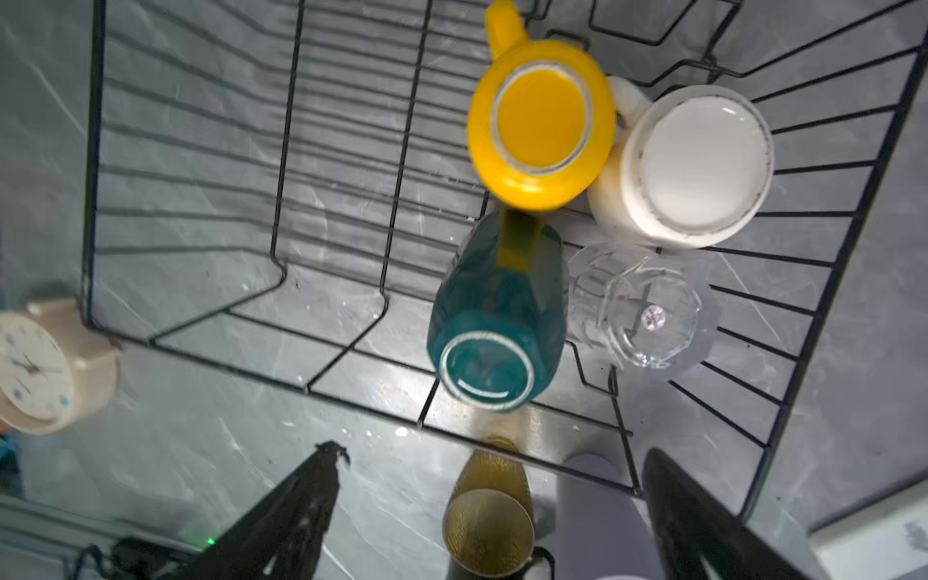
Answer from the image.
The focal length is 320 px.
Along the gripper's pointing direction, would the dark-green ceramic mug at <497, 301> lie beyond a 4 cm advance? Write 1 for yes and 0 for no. 1
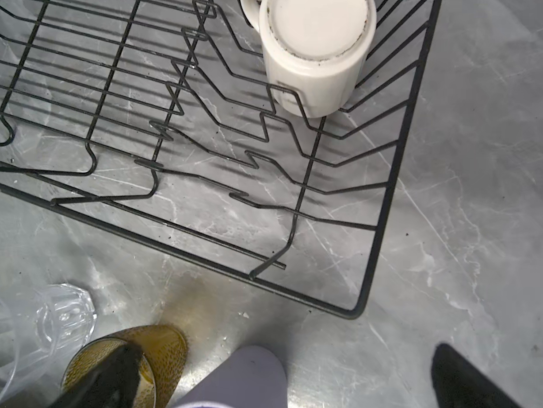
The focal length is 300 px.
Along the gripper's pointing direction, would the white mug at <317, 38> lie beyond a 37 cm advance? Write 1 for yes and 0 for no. 0
